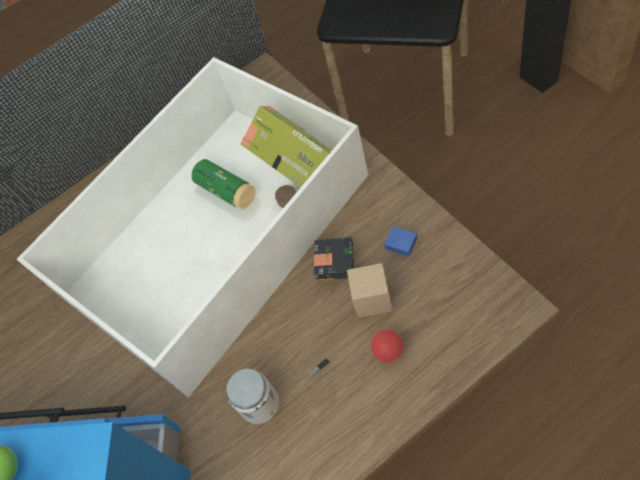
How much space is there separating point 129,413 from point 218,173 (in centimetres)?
53.1

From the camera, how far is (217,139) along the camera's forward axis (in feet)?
5.376

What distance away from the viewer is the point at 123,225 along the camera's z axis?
1.546 metres

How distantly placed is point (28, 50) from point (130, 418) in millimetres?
2436

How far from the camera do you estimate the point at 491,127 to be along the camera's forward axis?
243.4cm

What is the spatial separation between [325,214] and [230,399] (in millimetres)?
436

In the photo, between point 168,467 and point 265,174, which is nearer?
point 168,467

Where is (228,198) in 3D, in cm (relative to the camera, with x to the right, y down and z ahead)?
(-19.7, -9.0, 149.0)

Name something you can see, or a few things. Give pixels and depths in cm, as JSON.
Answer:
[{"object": "jar", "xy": [252, 396], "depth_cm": 119.8}, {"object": "cylinder", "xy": [284, 195], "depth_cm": 149.4}]

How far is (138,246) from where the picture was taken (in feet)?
5.004

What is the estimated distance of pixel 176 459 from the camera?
125.4cm

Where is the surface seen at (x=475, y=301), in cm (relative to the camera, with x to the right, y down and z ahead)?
(29.7, 11.7, 131.8)

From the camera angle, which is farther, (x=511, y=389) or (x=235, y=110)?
(x=511, y=389)

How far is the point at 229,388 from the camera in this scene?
1.214 meters

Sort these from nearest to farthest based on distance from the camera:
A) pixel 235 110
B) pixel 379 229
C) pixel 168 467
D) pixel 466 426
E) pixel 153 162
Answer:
pixel 168 467, pixel 379 229, pixel 153 162, pixel 235 110, pixel 466 426

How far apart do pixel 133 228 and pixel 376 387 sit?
66.5 centimetres

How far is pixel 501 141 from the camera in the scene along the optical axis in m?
2.397

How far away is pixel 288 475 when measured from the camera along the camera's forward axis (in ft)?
4.003
